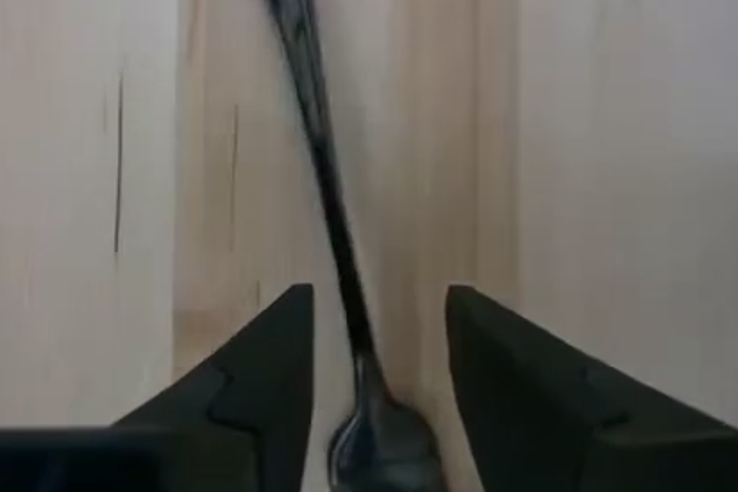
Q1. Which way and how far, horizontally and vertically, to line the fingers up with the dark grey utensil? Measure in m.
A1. 0.002 m to the right; 0.044 m down

